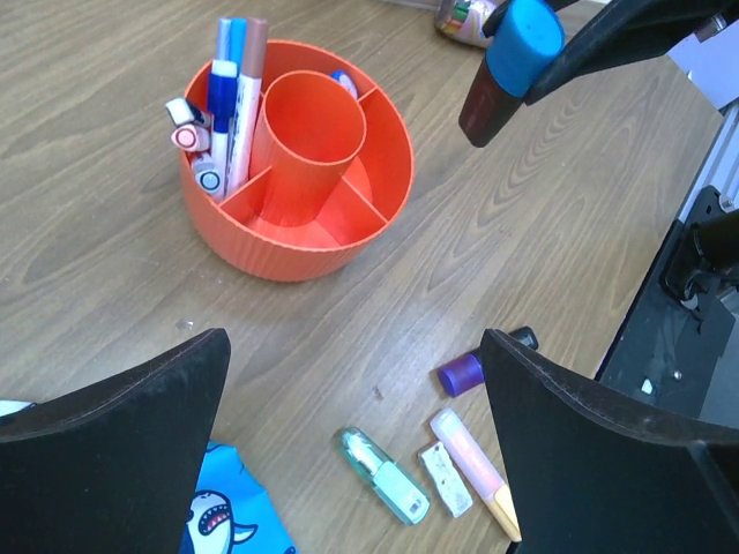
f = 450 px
### Pixel (552, 488): less than 5 cm from camera? Return a boolean.
False

### For pixel (363, 291) and pixel (719, 279), whose distance to the camera is larger?
Pixel (719, 279).

### What's the camera depth reading for pixel (199, 133) (centimeters)?
~24.3 cm.

### Say which is nearer to the lens: pixel (455, 244) or pixel (323, 372).
Pixel (323, 372).

### How far away does pixel (523, 513) sit from the point where this was shot (centimeters)?
~11.0 cm.

### Say how far pixel (455, 244) is from pixel (199, 133). In centimeters, please.
~25.2 cm.

### Tell me the distance between pixel (323, 372) and pixel (363, 291). In centimeters, please.
~7.4 cm.

